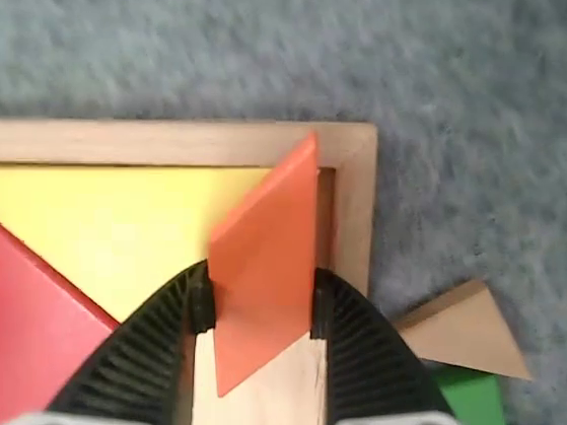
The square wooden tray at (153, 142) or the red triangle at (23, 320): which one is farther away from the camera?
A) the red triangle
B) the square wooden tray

A

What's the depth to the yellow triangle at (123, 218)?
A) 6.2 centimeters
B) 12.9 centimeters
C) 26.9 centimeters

B

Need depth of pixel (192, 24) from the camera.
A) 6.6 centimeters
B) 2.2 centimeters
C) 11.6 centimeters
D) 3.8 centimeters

C

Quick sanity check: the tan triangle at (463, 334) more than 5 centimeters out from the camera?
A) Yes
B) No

A

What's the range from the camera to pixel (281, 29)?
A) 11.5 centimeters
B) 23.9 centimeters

A

